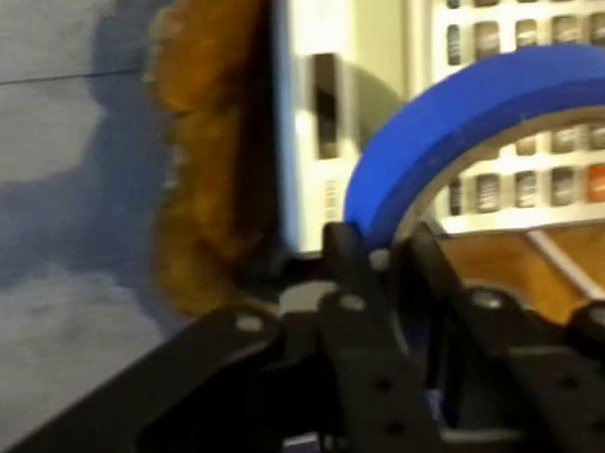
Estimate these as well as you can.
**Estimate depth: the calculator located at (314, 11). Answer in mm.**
235 mm.

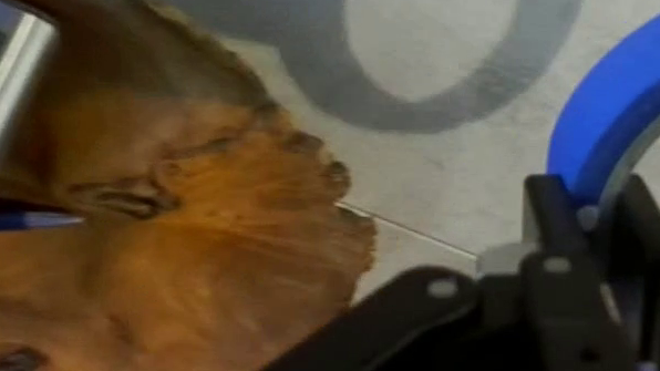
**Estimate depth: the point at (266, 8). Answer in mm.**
267 mm.

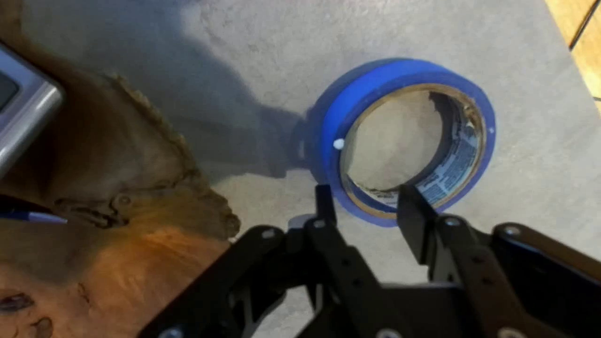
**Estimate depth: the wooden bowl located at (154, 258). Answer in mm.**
202 mm.

